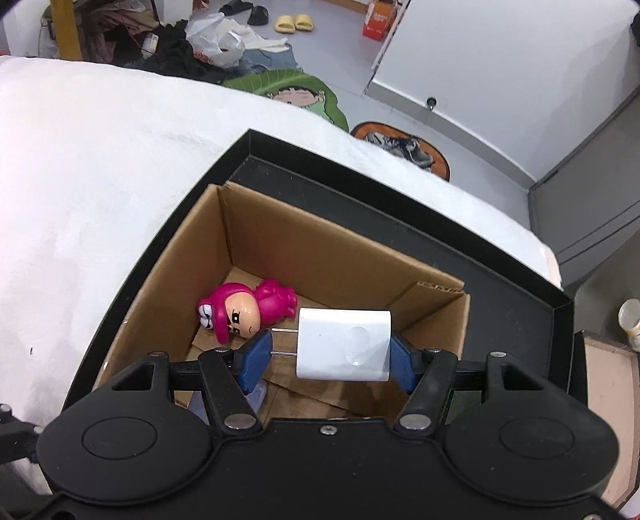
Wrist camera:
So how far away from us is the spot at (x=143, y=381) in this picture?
73 millimetres.
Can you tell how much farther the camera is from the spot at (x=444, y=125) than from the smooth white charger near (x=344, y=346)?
990 millimetres.
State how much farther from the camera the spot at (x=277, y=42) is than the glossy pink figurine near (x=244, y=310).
928 millimetres.
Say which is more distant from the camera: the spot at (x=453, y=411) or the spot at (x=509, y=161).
The spot at (x=509, y=161).
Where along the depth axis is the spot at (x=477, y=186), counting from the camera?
1098 millimetres.
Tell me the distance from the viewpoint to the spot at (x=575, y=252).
808 millimetres.
